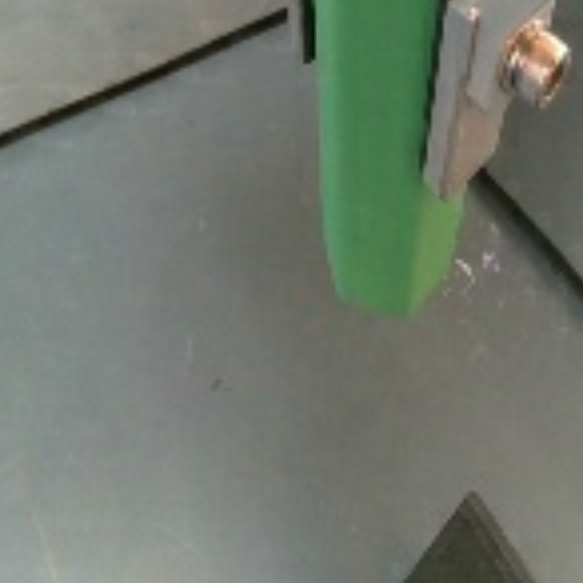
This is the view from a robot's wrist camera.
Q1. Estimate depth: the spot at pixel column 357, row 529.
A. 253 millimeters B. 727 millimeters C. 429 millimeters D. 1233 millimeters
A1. A

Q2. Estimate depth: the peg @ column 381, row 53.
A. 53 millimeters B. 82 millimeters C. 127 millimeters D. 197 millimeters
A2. C

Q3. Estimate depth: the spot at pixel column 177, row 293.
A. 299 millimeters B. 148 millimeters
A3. A

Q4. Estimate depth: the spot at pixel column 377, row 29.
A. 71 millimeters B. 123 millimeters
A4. B

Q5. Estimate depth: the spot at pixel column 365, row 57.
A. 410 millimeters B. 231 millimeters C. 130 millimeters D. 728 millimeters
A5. C

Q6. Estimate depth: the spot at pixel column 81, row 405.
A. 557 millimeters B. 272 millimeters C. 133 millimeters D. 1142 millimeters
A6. B

